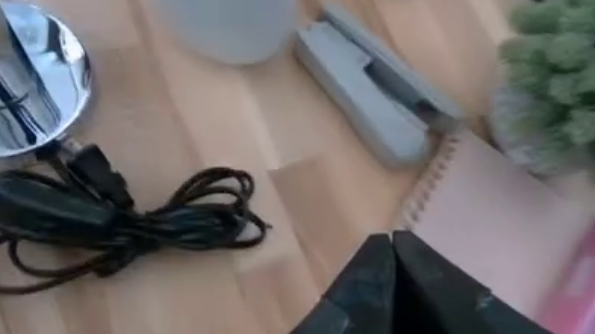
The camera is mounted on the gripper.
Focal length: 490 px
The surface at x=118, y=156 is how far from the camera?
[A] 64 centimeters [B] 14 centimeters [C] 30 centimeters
C
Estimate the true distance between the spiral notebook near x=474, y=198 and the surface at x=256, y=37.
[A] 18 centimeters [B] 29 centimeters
A
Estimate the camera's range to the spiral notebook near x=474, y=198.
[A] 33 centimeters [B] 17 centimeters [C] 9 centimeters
A
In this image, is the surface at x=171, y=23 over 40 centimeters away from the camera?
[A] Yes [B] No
B
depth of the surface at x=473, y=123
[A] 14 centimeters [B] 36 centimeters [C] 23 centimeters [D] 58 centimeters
B
